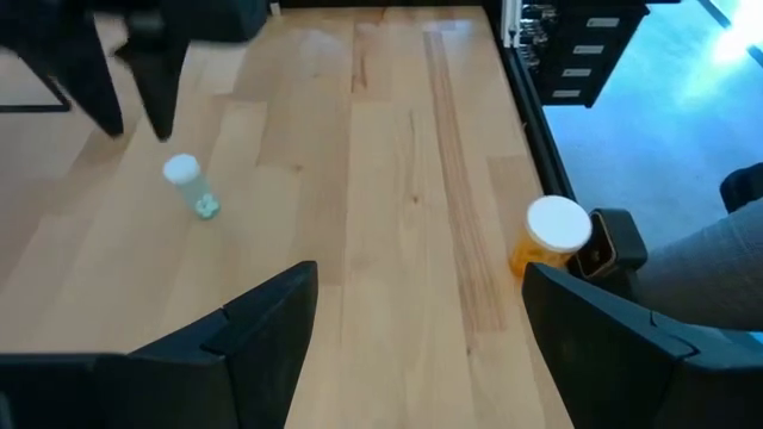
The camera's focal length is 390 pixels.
<question>Tell me the width of the white cap at <560, 227> in the real world. Answer in cm.</question>
<answer>about 4 cm</answer>
<question>Find the distance between the white cap at <560, 227> and the bottle at <184, 174>. Answer in cm.</question>
<answer>about 29 cm</answer>
